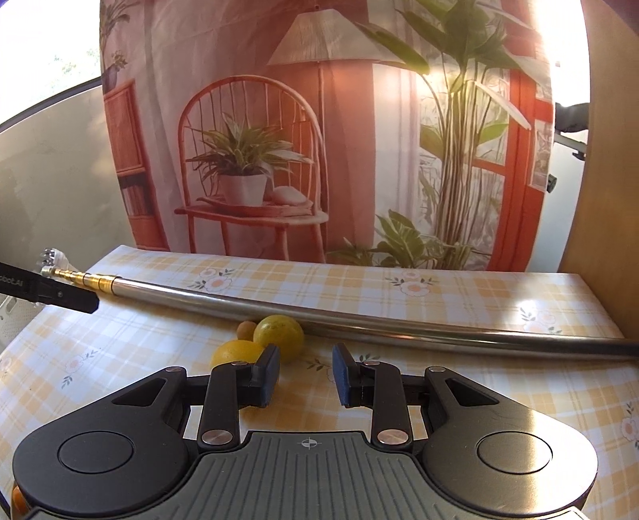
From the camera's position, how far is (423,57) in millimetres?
420

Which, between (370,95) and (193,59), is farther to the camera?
(193,59)

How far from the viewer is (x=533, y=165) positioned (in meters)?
0.44

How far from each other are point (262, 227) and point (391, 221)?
0.33 metres

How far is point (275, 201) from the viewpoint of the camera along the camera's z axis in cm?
71.4

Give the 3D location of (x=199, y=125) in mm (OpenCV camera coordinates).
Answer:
(-272, -393, 653)

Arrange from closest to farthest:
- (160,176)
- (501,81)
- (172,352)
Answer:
(172,352) → (501,81) → (160,176)

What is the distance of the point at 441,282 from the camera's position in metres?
0.38

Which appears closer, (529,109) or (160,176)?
(529,109)

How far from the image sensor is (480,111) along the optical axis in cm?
43.5

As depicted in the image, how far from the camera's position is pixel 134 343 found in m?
0.31

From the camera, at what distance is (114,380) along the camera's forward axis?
0.26 metres

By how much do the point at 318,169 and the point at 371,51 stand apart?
11.51 inches

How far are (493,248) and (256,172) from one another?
57.8 cm

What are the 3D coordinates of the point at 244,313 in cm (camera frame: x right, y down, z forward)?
(-6.7, 3.5, 31.6)

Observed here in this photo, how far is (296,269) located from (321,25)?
49.9cm

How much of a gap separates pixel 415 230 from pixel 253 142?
42.6cm

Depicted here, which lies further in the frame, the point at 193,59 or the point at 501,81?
the point at 193,59

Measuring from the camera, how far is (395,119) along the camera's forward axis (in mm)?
516

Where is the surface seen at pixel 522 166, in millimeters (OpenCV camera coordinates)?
(441, -232, 458)

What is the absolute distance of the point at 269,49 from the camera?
0.50 m

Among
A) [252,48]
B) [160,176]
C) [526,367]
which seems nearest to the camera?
[526,367]

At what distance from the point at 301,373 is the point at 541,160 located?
605mm
